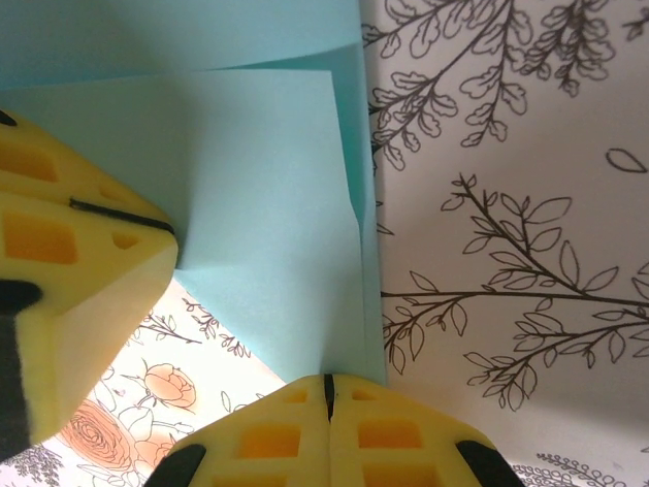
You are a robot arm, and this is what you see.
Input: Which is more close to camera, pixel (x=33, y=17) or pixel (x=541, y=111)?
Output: Pixel (x=541, y=111).
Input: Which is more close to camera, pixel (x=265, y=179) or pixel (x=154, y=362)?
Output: Pixel (x=265, y=179).
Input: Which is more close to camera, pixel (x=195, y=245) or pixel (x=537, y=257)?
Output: Pixel (x=537, y=257).
